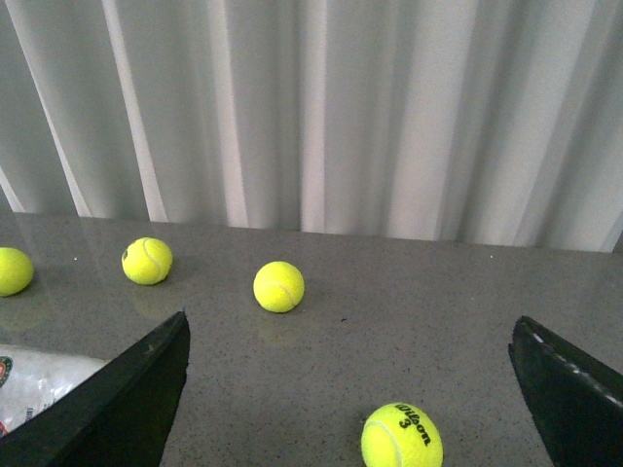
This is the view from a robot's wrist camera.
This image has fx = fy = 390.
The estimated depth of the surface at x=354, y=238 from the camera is 69.8 cm.
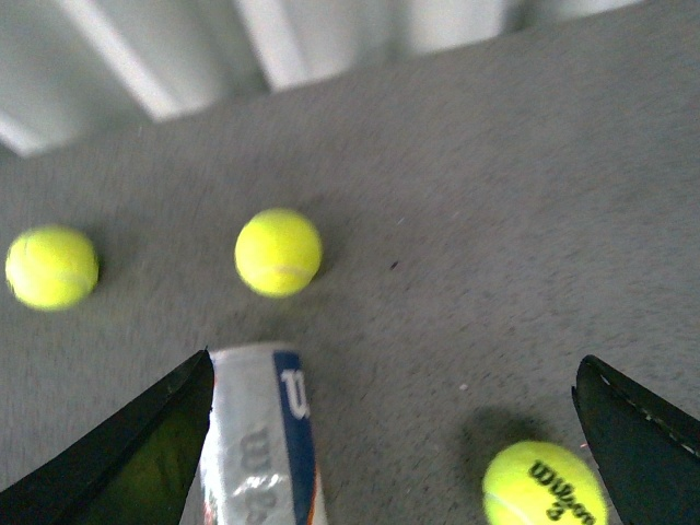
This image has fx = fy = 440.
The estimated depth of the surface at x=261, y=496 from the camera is 25.6 cm.
